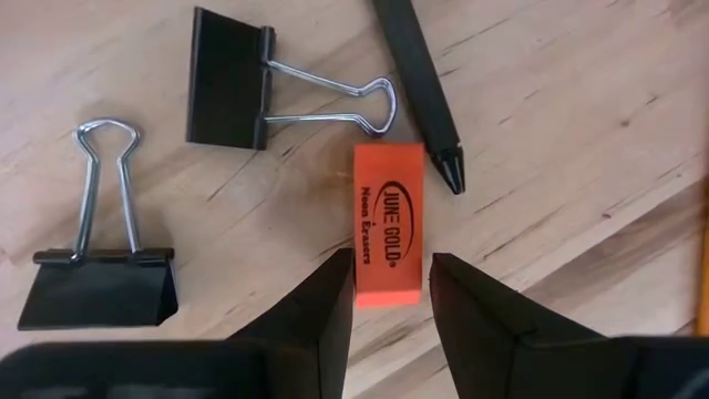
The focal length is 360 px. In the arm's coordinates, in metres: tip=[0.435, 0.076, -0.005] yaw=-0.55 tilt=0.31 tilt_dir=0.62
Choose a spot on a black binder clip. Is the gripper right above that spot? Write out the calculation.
Black binder clip: at (104, 287)
Going straight down, the gripper lands at: (395, 260)
Gap right in the picture ≈ -0.079 m
Gap up in the picture ≈ -0.004 m
Picture right, in the arm's axes = (cos(yaw), sin(yaw)) = (cos(-0.55), sin(-0.55)) = (0.853, -0.523)
Picture up, in the arm's axes = (-sin(yaw), cos(yaw)) = (0.523, 0.853)
Move = gap right * picture right + gap up * picture up = -0.079 * (0.853, -0.523) + (-0.004) * (0.523, 0.853) = (-0.069, 0.038) m
Target = tip + move = (0.435, 0.076) + (-0.069, 0.038) = (0.366, 0.114) m
Length of the move = sqrt((-0.069)^2 + 0.038^2) = 0.079 m
Lined up (within 0.02 m)? 0.079 >= 0.02, so no
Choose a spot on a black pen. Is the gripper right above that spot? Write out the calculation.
Black pen: at (397, 18)
Going straight down, the gripper lands at: (395, 260)
Gap right in the picture ≈ -0.002 m
Gap up in the picture ≈ 0.067 m
Picture right, in the arm's axes = (cos(yaw), sin(yaw)) = (cos(-0.55), sin(-0.55)) = (0.853, -0.523)
Picture up, in the arm's axes = (-sin(yaw), cos(yaw)) = (0.523, 0.853)
Move = gap right * picture right + gap up * picture up = -0.002 * (0.853, -0.523) + 0.067 * (0.523, 0.853) = (0.033, 0.058) m
Target = tip + move = (0.435, 0.076) + (0.033, 0.058) = (0.468, 0.134) m
Length of the move = sqrt(0.033^2 + 0.058^2) = 0.067 m
Lined up (within 0.02 m)? 0.067 >= 0.02, so no
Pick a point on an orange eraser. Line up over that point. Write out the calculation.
Orange eraser: at (388, 162)
Going straight down, the gripper lands at: (395, 260)
Gap right in the picture ≈ -0.005 m
Gap up in the picture ≈ 0.029 m
Picture right, in the arm's axes = (cos(yaw), sin(yaw)) = (cos(-0.55), sin(-0.55)) = (0.853, -0.523)
Picture up, in the arm's axes = (-sin(yaw), cos(yaw)) = (0.523, 0.853)
Move = gap right * picture right + gap up * picture up = -0.005 * (0.853, -0.523) + 0.029 * (0.523, 0.853) = (0.011, 0.027) m
Target = tip + move = (0.435, 0.076) + (0.011, 0.027) = (0.446, 0.103) m
Length of the move = sqrt(0.011^2 + 0.027^2) = 0.029 m
Lined up before the move (within 0.02 m)? 0.029 >= 0.02, so no
